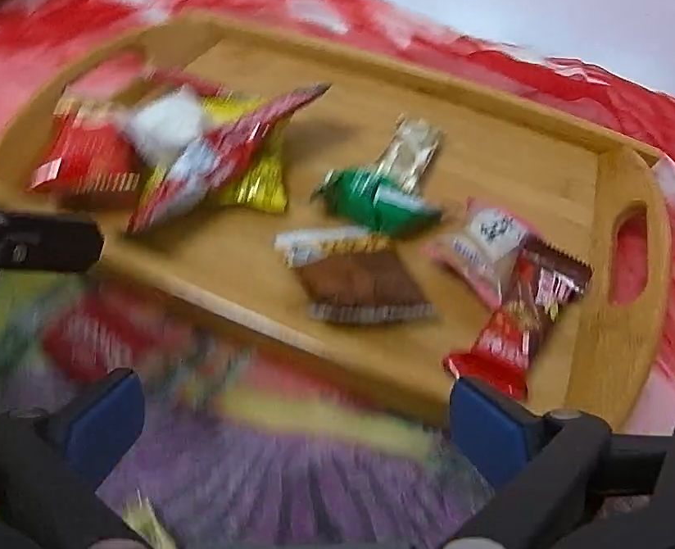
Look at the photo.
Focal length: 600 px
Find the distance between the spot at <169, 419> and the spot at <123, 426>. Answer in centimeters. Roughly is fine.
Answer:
13 cm.
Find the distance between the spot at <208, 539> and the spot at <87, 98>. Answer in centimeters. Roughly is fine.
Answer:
28 cm.
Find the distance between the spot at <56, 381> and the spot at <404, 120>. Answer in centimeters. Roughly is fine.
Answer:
25 cm.
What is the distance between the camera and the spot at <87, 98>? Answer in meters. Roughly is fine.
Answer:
0.35 m.
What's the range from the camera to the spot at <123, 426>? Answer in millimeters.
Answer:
111 mm.
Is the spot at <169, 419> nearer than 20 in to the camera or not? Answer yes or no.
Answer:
Yes.
